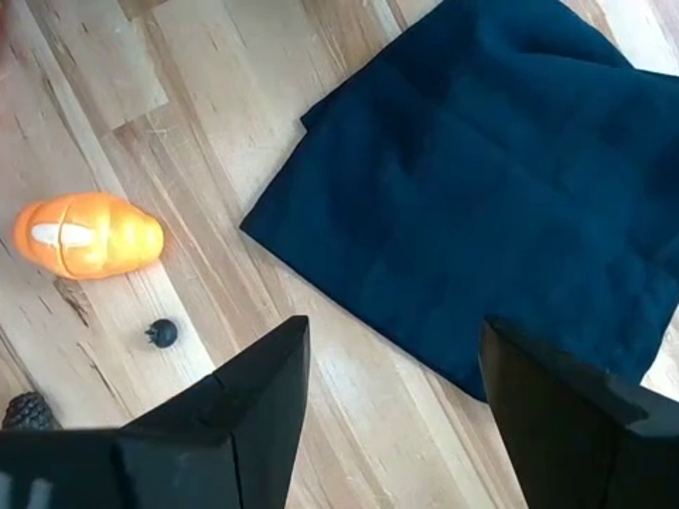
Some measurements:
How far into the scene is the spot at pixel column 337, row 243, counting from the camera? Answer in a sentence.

The spot at pixel column 337, row 243 is at a depth of 25.1 centimetres.

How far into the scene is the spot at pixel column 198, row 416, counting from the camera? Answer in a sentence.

The spot at pixel column 198, row 416 is at a depth of 6.2 centimetres.

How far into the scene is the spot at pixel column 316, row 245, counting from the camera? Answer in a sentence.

The spot at pixel column 316, row 245 is at a depth of 25.0 centimetres.

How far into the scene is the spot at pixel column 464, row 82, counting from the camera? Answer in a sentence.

The spot at pixel column 464, row 82 is at a depth of 22.5 centimetres.

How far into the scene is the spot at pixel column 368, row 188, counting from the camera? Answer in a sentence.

The spot at pixel column 368, row 188 is at a depth of 24.7 centimetres.

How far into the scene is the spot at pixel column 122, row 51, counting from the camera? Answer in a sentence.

The spot at pixel column 122, row 51 is at a depth of 25.4 centimetres.

